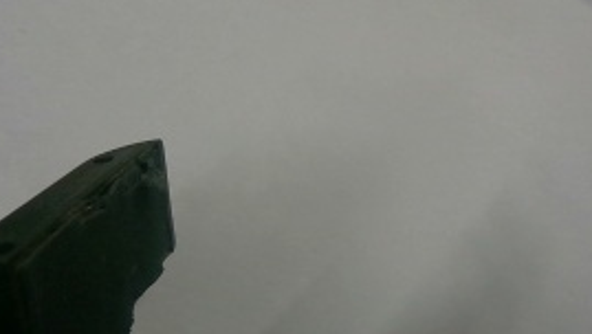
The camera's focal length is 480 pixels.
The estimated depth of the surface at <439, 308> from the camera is 134 millimeters.
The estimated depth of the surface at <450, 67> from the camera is 182 millimeters.
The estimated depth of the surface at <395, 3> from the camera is 202 millimeters.
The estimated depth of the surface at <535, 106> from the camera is 172 millimeters.
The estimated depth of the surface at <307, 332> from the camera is 133 millimeters.
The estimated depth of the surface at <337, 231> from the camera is 148 millimeters.
